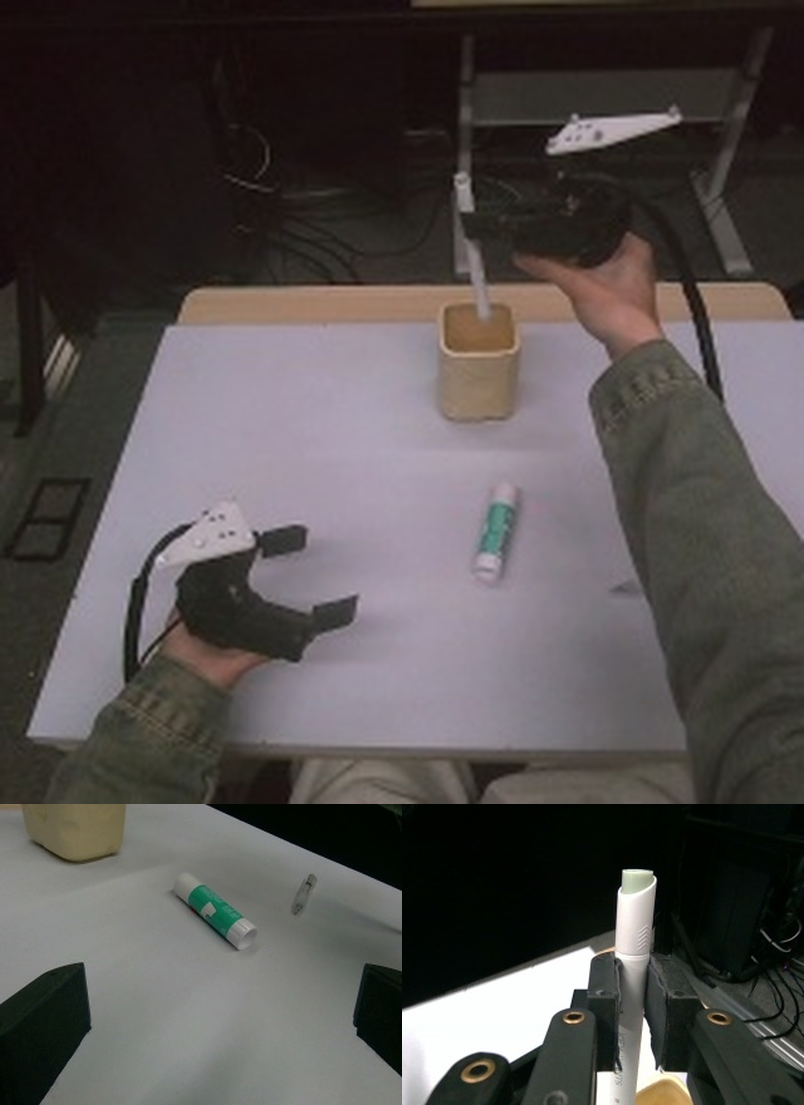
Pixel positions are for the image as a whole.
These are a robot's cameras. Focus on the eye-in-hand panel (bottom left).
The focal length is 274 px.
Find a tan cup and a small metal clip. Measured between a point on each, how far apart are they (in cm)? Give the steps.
Tan cup: at (74, 830), depth ≈ 25.8 cm
Small metal clip: at (304, 896), depth ≈ 37.1 cm
Gap in the image plane ≈ 26.6 cm
Depth gap = 37.1 - 25.8 = 11.3 cm
Total distance = sqrt(gap in the image plane^2 + depth gap^2) = sqrt(26.6^2 + 11.3^2) = 28.9 cm
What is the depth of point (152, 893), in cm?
28.2
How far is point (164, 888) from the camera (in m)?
0.29
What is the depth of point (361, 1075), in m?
0.18
